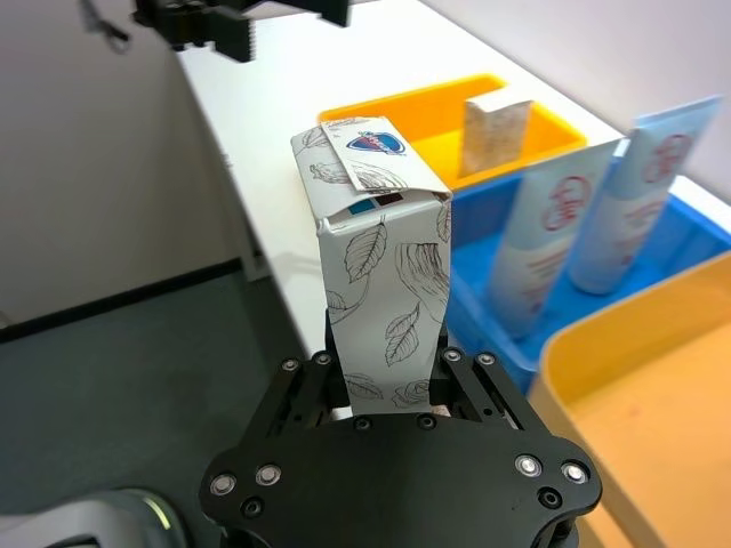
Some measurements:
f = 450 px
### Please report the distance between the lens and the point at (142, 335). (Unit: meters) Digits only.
1.316

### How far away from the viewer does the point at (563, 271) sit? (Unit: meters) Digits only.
0.442

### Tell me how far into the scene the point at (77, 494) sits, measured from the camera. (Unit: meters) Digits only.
1.039

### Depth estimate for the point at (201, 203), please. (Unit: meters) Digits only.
1.260

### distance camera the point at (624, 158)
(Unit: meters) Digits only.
0.306

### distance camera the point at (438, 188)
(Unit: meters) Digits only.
0.114

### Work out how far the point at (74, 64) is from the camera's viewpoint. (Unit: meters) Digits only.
0.903

